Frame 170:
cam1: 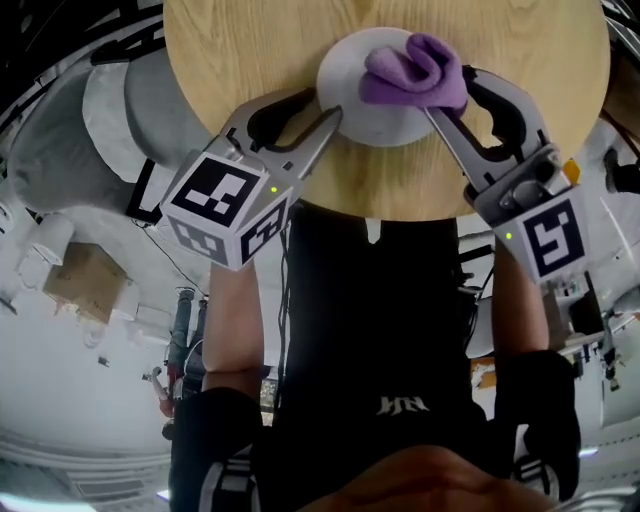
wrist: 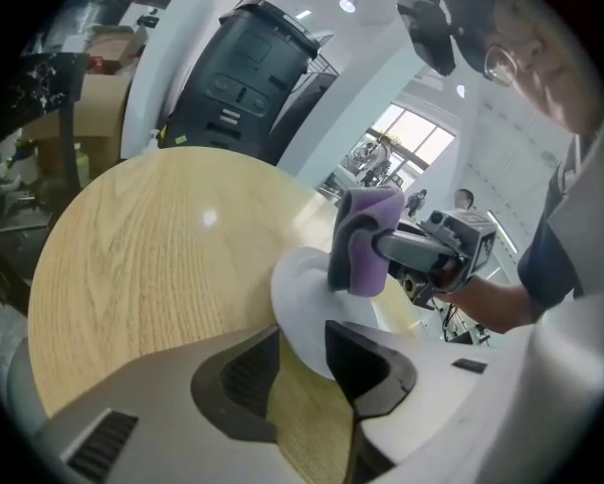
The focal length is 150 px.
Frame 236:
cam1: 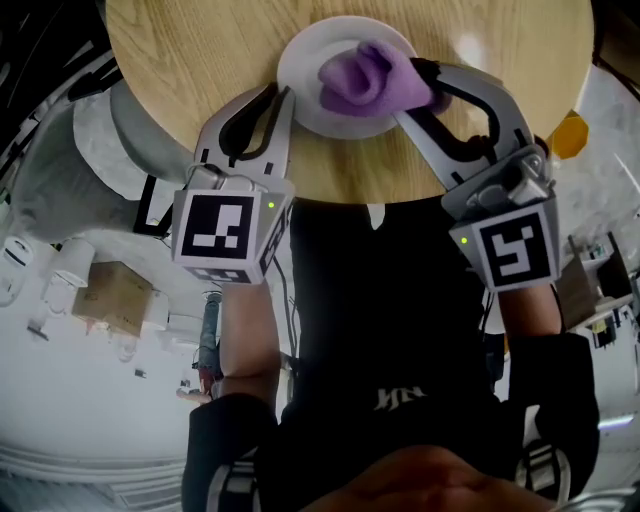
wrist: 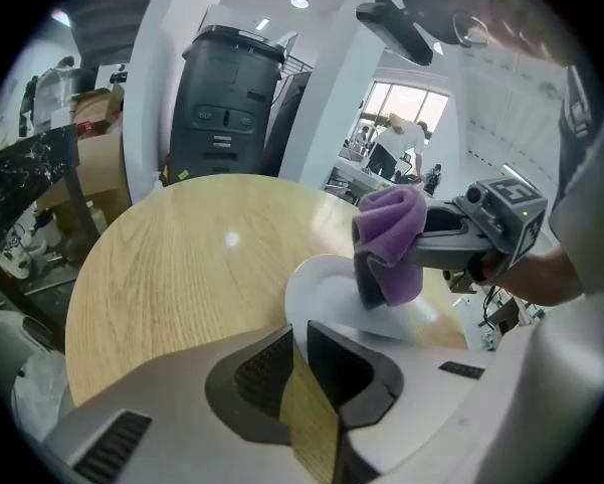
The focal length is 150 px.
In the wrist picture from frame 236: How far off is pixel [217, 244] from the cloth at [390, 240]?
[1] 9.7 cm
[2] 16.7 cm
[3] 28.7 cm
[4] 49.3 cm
[2]
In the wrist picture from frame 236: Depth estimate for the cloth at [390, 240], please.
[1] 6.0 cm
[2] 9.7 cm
[2]
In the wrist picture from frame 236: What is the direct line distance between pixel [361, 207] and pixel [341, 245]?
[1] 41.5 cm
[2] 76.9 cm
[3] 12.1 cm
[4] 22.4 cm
[3]
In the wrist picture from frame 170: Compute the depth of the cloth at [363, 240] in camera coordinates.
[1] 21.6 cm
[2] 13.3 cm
[2]
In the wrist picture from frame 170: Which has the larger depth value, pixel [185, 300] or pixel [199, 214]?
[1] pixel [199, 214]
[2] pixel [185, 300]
[1]
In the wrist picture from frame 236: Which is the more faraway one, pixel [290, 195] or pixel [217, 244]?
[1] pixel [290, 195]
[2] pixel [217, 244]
[1]
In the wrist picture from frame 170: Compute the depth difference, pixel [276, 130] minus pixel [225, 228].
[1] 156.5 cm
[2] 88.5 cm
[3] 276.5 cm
[2]
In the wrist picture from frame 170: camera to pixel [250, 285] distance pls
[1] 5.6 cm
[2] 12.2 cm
[2]
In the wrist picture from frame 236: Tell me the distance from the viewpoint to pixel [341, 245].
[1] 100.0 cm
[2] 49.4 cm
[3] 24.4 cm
[3]
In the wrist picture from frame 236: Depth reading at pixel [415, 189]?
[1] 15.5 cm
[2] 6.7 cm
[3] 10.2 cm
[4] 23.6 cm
[3]
